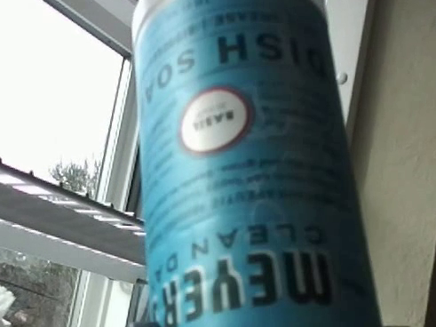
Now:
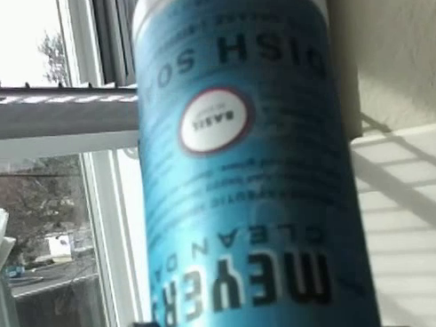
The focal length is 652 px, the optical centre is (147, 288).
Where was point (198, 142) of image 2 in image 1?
moved
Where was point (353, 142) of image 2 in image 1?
out of view
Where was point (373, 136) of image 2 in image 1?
out of view
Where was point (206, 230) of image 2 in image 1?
moved
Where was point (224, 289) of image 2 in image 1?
moved
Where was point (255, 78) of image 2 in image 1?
moved
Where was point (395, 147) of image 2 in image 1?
out of view
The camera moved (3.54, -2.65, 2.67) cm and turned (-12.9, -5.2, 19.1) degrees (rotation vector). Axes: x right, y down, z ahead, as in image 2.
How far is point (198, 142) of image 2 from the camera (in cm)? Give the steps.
In image 1: it moved, so can't triangulate
Estimated depth ≈ 15.5 cm
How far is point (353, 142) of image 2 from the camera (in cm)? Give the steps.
In image 1: out of view, so can't triangulate
Estimated depth ≈ 64.1 cm
